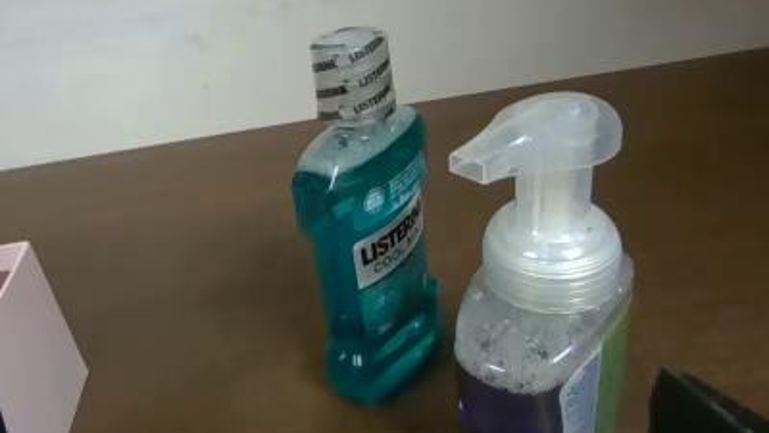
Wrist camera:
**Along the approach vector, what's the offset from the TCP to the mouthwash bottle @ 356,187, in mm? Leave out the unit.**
157

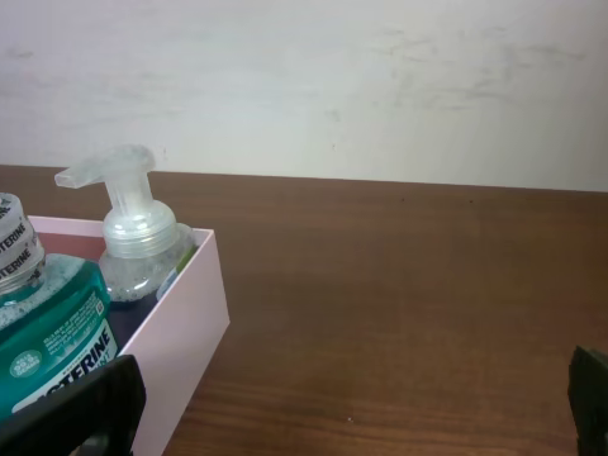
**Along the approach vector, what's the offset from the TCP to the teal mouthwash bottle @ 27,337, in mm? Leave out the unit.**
60

